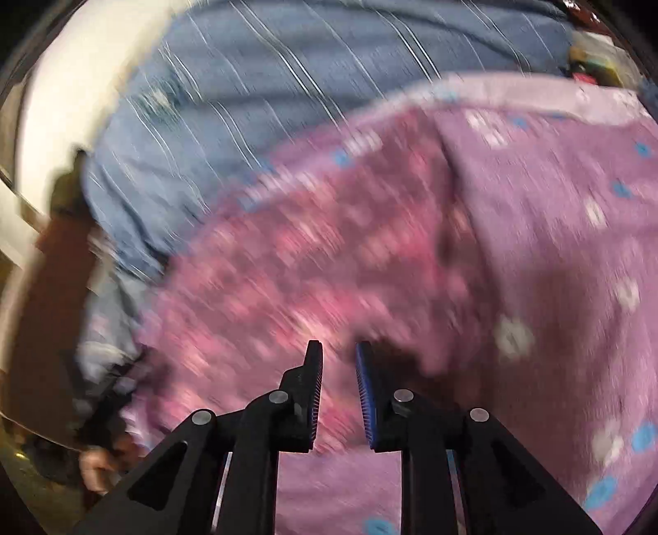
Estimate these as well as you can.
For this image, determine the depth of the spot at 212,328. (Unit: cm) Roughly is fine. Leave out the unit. 29
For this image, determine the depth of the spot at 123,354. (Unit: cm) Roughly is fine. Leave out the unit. 43
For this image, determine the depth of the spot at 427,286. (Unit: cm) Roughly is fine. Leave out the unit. 16
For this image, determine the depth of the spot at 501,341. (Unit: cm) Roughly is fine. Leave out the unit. 12
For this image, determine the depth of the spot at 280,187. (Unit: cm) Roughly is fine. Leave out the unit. 36
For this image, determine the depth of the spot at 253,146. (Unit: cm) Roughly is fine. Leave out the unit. 35
